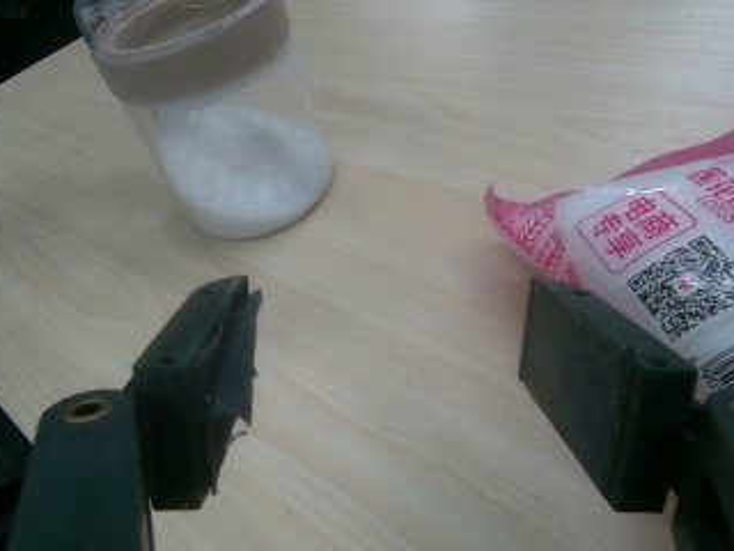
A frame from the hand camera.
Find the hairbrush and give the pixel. I can't tell, because I don't see any hairbrush.
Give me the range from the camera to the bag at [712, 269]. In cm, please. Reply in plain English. Estimated at 12.3 cm.
